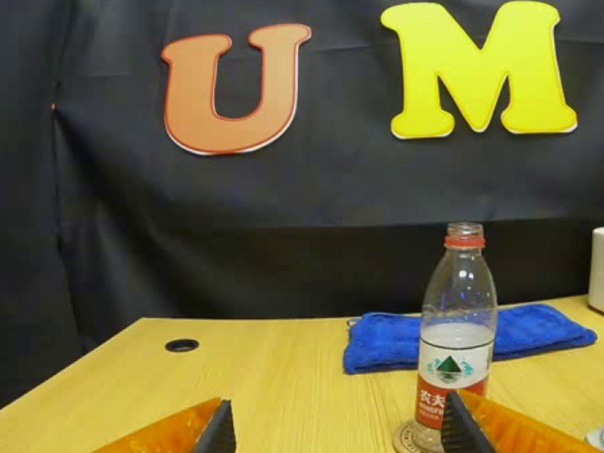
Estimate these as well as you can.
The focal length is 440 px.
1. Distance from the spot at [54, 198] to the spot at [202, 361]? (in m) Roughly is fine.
0.54 m
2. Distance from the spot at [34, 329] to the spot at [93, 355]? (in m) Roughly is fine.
0.29 m
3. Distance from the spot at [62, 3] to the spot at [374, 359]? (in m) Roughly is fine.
1.08 m
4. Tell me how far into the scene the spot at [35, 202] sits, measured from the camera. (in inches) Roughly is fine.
31 in
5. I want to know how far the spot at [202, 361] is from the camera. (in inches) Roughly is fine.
23 in
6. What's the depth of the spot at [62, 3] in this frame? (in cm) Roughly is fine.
79 cm
